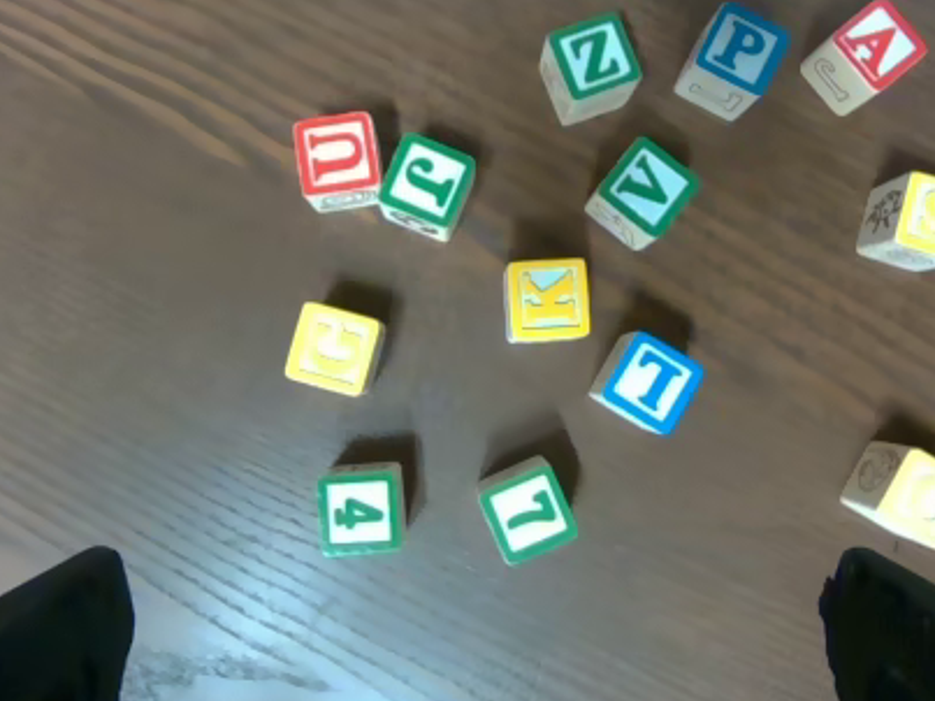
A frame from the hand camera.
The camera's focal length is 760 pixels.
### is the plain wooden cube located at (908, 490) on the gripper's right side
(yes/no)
yes

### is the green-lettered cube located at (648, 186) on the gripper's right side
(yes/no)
yes

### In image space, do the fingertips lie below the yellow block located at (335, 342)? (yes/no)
yes

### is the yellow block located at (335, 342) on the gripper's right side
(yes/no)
no

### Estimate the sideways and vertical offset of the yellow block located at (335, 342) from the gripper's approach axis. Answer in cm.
left 5.1cm and down 5.8cm

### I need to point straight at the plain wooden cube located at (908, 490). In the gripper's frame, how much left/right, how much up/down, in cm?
right 16.8cm and down 11.0cm

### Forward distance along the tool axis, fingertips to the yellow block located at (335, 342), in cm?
18.3cm

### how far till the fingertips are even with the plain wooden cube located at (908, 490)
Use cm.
16.0cm

